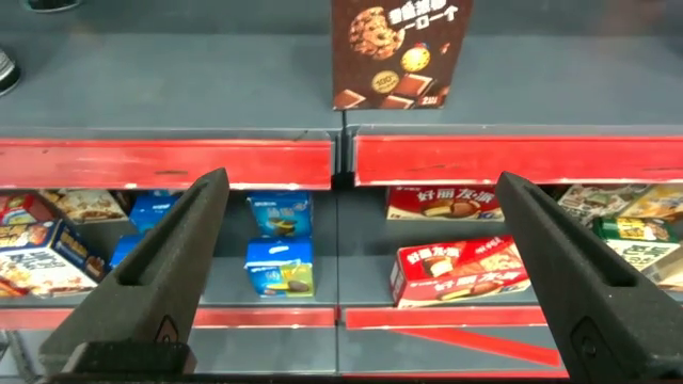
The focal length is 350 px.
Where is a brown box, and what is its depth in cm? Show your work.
Position in the image: (397, 36)
Edges: (333, 54), (458, 54)
Size in pixels = 458 - 333 = 125 px
Physical size ≈ 9.5 cm
Depth = focal length · physical size / size in pixels = 350 · 9.5 / 125 = 26.6 cm
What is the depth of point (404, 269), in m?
0.536
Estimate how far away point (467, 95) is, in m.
0.303
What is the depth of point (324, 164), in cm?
28.6
